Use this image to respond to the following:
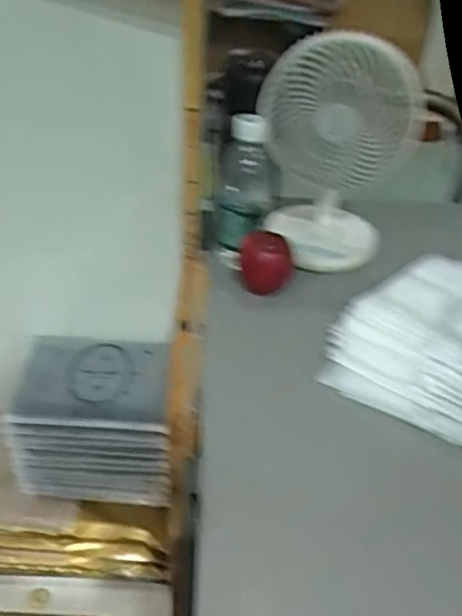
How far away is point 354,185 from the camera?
607 millimetres

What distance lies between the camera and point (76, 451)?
0.738 meters

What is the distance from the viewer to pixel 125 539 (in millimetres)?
755

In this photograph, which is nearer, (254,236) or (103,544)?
(254,236)

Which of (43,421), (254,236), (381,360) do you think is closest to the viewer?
(381,360)

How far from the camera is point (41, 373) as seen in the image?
29.94 inches

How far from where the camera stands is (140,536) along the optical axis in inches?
29.82

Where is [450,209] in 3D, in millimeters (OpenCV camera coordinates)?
(357, -161, 909)

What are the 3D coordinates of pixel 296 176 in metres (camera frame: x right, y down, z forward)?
(0.078, -0.157, 0.664)

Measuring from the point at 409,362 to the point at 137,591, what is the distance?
481 millimetres

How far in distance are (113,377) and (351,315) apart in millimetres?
353

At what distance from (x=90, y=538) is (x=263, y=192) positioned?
51.8cm

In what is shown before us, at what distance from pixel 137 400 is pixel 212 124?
36.1 centimetres

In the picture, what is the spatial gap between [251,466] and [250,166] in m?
0.352

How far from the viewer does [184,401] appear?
1.684 ft

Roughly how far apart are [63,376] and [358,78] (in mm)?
521

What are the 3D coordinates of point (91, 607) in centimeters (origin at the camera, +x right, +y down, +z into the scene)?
(-18.3, 39.4, 72.0)

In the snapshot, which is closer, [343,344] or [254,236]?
[343,344]

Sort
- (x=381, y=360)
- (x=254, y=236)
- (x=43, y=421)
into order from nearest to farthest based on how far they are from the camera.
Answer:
1. (x=381, y=360)
2. (x=254, y=236)
3. (x=43, y=421)

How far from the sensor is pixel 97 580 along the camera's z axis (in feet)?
2.406

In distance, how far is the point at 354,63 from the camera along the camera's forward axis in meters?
0.558

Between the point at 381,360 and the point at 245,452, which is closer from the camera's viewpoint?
the point at 381,360

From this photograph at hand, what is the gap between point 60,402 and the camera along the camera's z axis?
0.725 meters
